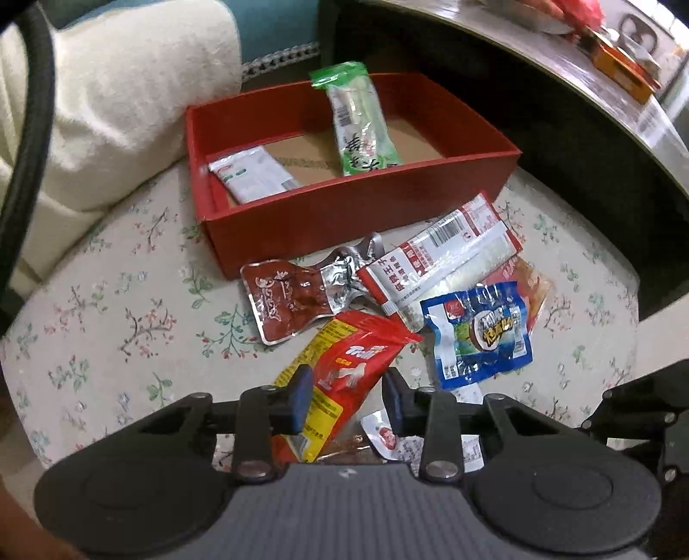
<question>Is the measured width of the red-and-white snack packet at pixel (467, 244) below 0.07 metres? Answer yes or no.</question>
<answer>Yes.</answer>
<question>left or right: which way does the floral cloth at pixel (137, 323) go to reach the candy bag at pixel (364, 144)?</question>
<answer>Right.</answer>
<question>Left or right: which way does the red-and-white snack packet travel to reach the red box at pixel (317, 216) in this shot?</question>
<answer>Left.</answer>
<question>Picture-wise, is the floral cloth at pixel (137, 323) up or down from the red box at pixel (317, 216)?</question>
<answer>Down.</answer>
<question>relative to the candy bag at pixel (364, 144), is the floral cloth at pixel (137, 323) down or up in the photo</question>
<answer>Down.</answer>
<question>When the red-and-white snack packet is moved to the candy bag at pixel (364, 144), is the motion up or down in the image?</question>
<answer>Up.</answer>
